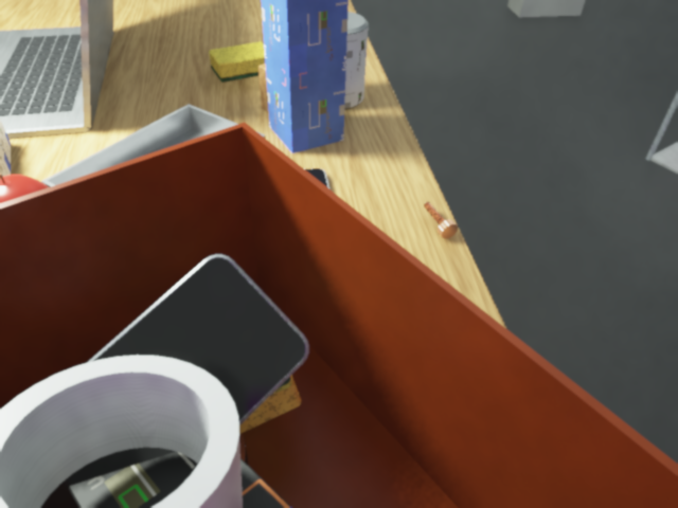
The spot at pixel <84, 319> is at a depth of 15.4 inches.
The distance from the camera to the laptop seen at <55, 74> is 31.0 inches.
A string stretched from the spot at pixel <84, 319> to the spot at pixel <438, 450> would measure 10.3 inches.
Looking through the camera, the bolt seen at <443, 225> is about 21.7 inches away.
